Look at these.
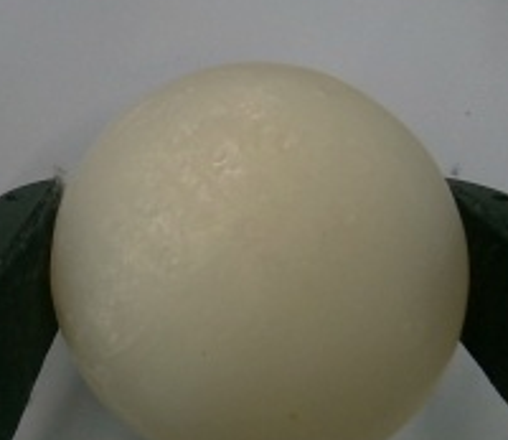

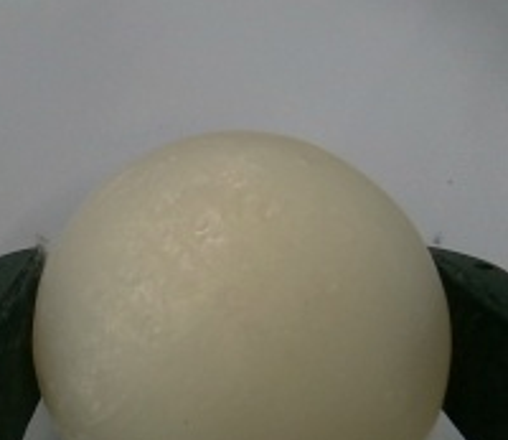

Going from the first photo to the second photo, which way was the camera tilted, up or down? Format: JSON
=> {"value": "up"}
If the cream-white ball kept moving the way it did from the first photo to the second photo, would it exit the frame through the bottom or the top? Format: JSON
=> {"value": "the bottom"}
